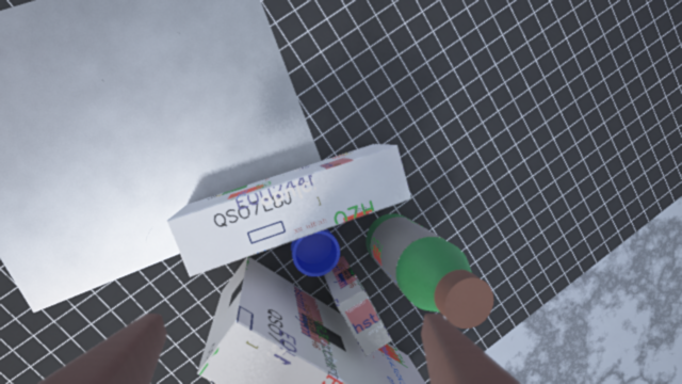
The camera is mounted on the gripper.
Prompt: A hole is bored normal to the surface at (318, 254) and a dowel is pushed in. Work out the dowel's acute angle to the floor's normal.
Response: Approximately 1 deg.

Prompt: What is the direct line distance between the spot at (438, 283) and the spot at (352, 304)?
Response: Approximately 6.8cm.

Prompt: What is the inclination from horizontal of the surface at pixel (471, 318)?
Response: Approximately 0 deg.

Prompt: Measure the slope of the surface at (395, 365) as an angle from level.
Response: Approximately 90 deg.

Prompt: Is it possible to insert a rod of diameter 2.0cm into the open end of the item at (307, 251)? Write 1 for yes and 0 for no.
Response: 1

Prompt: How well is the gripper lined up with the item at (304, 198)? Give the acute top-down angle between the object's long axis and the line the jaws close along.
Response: Approximately 18 deg.

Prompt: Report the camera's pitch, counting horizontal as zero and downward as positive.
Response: Approximately 76 deg.

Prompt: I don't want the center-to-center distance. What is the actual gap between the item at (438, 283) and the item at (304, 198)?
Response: Approximately 2.3cm.

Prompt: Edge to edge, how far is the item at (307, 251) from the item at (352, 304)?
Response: Approximately 0.5cm.

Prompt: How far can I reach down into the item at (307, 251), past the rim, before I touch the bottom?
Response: Approximately 2.2cm.

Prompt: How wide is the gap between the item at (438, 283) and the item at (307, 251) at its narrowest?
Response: Approximately 3.0cm.

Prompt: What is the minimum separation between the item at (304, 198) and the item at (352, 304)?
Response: Approximately 4.5cm.

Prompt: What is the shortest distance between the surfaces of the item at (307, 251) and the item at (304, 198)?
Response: Approximately 0.6cm.

